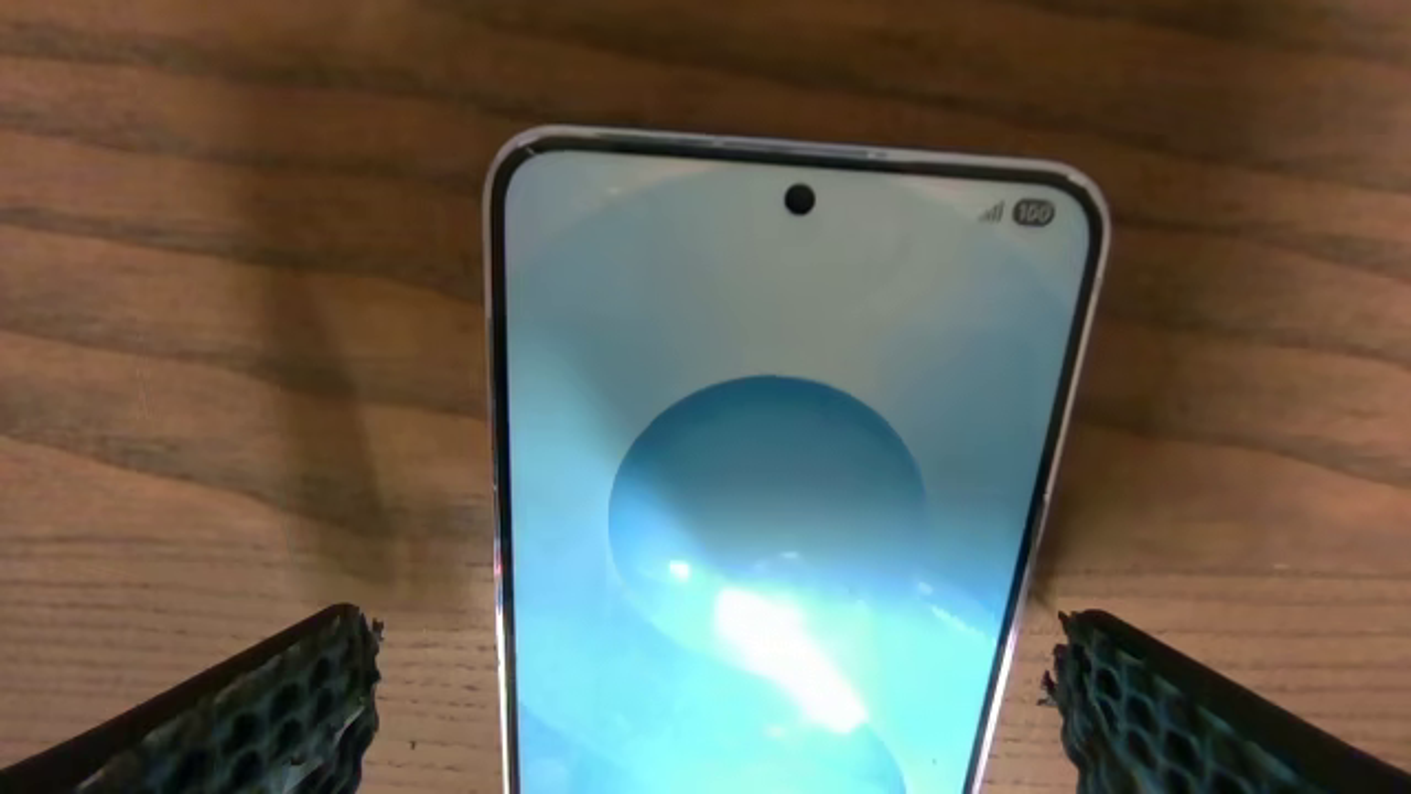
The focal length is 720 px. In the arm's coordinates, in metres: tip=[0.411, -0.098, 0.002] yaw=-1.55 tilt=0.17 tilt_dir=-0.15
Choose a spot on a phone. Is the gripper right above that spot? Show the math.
Phone: at (770, 442)
Where the gripper would land: (703, 634)
Gap right in the picture ≈ 0.009 m
Gap up in the picture ≈ 0.028 m
Picture right, in the arm's axes = (cos(yaw), sin(yaw)) = (cos(-1.55), sin(-1.55)) = (0.021, -1.000)
Picture up, in the arm's axes = (-sin(yaw), cos(yaw)) = (1.000, 0.021)
Move = gap right × picture right + gap up × picture up = 0.009 × (0.021, -1.000) + 0.028 × (1.000, 0.021) = (0.028, -0.008) m
Goal = tip + move = (0.411, -0.098) + (0.028, -0.008) = (0.439, -0.106) m
Length of the move = √(0.028² + (-0.008)²) = 0.029 m
Lined up (within 0.02 m)? 0.029 ≥ 0.02, so no
